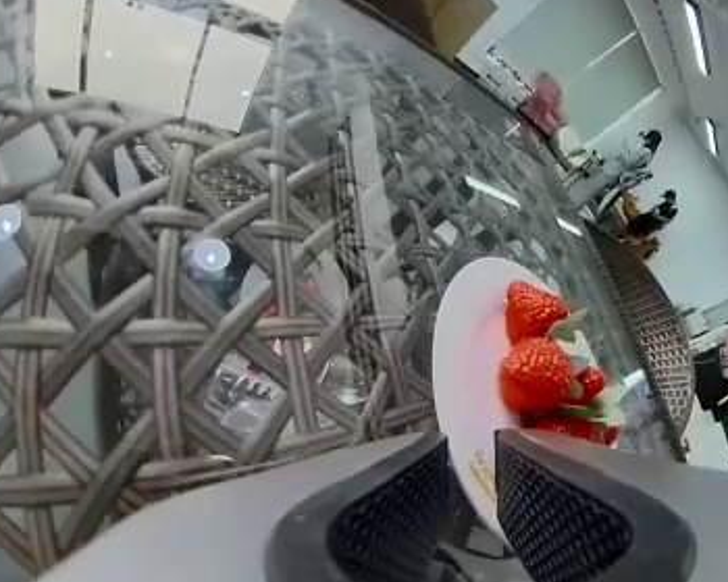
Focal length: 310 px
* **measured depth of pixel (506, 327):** 16.0cm
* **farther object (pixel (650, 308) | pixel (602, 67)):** pixel (602, 67)
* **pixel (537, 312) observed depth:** 15.5cm
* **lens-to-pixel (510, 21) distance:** 275.2cm
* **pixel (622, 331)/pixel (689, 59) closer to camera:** pixel (622, 331)
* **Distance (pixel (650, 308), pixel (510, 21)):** 414.2cm
